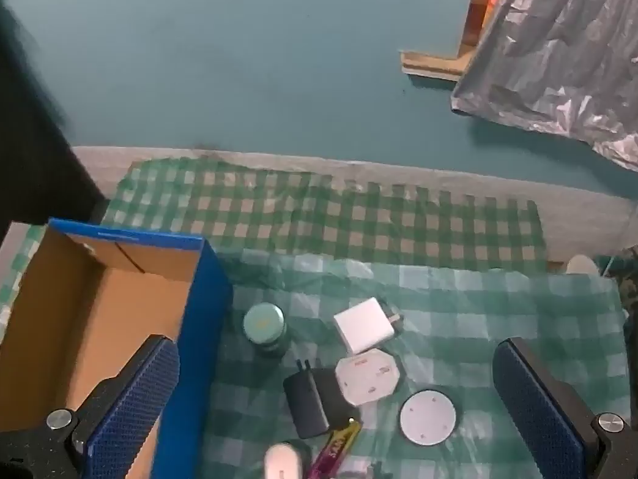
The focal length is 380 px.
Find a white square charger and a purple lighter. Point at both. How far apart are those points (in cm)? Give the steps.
White square charger: at (365, 326), depth ≈ 38.8 cm
Purple lighter: at (334, 452), depth ≈ 33.3 cm
Difference across the image ≈ 12.5 cm
Depth difference = 38.8 − 33.3 = 5.5 cm
Total distance = √(difference across the image² + depth difference²) = √(12.5² + 5.5²) = 13.7 cm
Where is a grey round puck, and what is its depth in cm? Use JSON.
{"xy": [428, 417], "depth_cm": 33.3}
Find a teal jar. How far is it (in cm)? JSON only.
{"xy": [264, 322], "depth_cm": 35.6}
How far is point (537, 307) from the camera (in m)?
0.414
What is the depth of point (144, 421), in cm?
8.3
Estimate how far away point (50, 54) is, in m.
0.674
